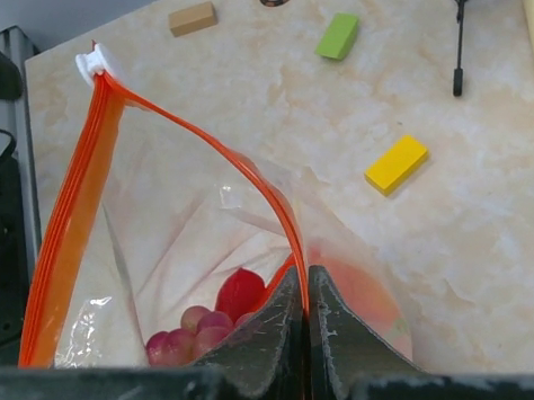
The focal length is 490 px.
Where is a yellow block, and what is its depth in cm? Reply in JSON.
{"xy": [395, 163], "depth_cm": 39.3}
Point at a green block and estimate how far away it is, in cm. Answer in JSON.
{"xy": [337, 36], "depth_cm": 46.5}
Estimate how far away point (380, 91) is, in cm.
44.4
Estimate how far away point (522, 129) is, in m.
0.399
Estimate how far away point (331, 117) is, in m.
0.442
